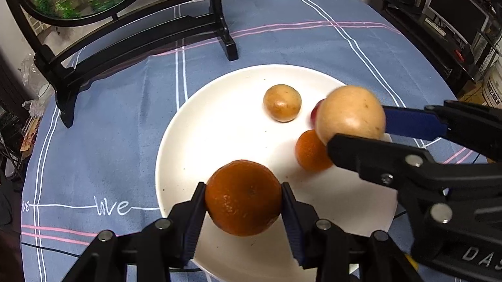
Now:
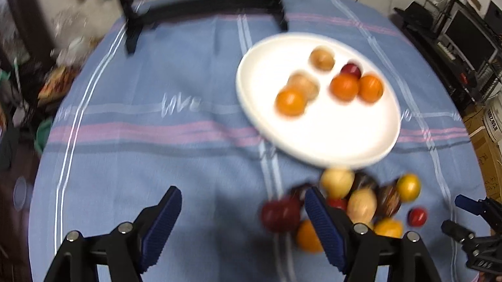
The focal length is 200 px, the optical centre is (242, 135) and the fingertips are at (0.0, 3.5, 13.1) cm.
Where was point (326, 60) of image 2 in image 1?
[286, 105]
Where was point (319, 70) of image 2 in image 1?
[279, 120]
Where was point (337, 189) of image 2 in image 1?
out of view
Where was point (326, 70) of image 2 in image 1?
[289, 118]
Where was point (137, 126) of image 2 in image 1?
[81, 230]
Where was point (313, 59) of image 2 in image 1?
[266, 108]
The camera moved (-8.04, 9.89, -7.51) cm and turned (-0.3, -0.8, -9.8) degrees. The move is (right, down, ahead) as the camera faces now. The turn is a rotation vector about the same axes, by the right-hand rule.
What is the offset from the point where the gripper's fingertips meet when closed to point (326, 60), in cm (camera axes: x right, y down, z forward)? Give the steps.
In image 1: (286, 105)
Lens distortion: too large to triangulate
Depth by eye ≈ 28.9 cm
Right of the camera ≈ 13.7 cm
Down from the camera ≈ -12.2 cm
Offset = (right, down, depth) − fingertips = (13.7, -12.2, 28.9) − (0.0, 3.5, 13.1) = (13.7, -15.7, 15.8) cm
Between the fingers? no
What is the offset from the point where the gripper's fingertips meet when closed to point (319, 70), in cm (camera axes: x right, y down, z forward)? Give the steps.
In image 1: (279, 120)
Lens distortion: too large to triangulate
Depth by eye ≈ 30.5 cm
Right of the camera ≈ 12.9 cm
Down from the camera ≈ -10.8 cm
Offset = (right, down, depth) − fingertips = (12.9, -10.8, 30.5) − (0.0, 3.5, 13.1) = (12.9, -14.3, 17.4) cm
Between the fingers? no
